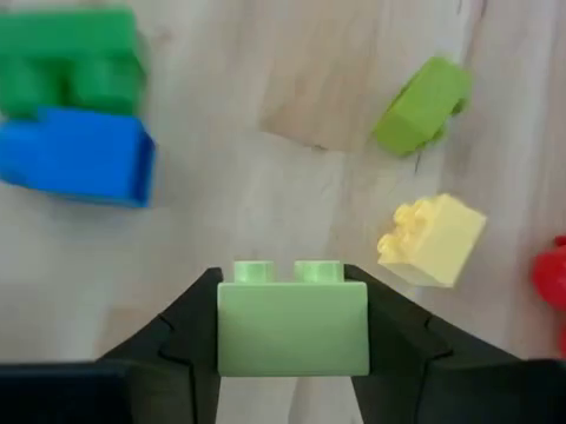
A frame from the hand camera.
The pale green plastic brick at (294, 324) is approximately 1.9 cm in width.
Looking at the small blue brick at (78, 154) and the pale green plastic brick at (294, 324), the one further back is the small blue brick.
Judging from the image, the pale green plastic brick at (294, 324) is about 3.1 cm long.
